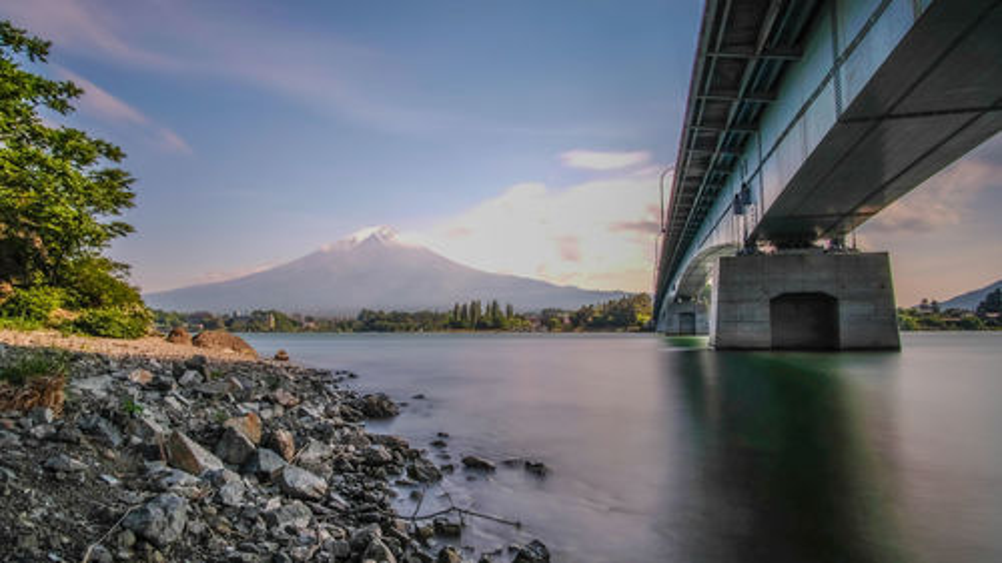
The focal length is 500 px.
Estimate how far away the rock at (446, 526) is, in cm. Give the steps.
Endpoints: (432, 523), (462, 530)
Actual span ≈ 33.3 cm
Span in pixels = sqrt((462 - 432)^2 + (530 - 523)^2) = 31 px
Depth = focal length * actual span / span in pixels = 500 * 33.3 / 31 = 537.1 cm
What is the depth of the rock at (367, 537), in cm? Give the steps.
Endpoints: (351, 545), (380, 527)
Actual span ≈ 29.1 cm
Span in pixels = sqrt((380 - 351)^2 + (545 - 527)^2) = 34 px
Depth = focal length * actual span / span in pixels = 500 * 29.1 / 34 = 427.9 cm
